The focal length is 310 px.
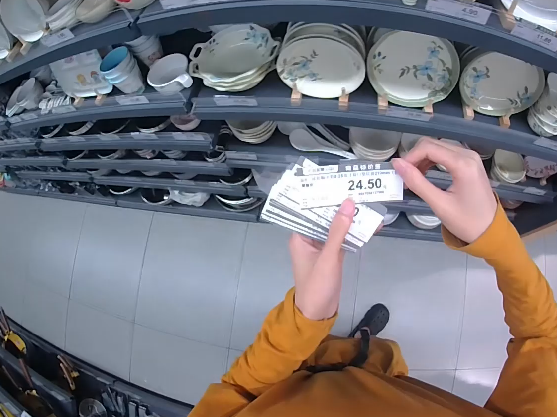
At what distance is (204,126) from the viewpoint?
2.882 ft

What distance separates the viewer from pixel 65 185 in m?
1.642

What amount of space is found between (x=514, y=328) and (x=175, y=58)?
34.49 inches

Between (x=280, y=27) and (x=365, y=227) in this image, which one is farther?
(x=280, y=27)

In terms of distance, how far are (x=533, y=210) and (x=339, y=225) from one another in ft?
4.572

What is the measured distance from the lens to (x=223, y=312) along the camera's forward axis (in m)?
1.570

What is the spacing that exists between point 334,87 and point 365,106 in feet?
0.279

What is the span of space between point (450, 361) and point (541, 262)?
88.0cm

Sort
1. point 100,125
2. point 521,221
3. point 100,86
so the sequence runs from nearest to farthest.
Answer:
point 100,86
point 100,125
point 521,221

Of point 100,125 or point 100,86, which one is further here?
point 100,125

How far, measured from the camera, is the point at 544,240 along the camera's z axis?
1.341 metres

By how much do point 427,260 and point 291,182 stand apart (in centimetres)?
145.0

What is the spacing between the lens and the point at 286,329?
30.3cm

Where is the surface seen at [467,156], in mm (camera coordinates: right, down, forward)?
(166, -48, 230)

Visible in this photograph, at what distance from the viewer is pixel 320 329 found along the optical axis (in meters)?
0.293

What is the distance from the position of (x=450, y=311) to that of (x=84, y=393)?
215.0cm

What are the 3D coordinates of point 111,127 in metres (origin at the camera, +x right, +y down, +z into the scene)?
(-0.611, -0.297, 0.964)

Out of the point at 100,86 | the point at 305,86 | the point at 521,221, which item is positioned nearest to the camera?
the point at 305,86

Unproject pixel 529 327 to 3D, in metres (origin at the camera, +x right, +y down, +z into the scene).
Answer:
(0.314, 0.150, 0.265)

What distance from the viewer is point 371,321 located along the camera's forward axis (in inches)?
53.80

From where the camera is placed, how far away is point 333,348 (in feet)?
1.849

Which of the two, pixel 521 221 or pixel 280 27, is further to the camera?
pixel 521 221

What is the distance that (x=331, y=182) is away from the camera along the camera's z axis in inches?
10.89
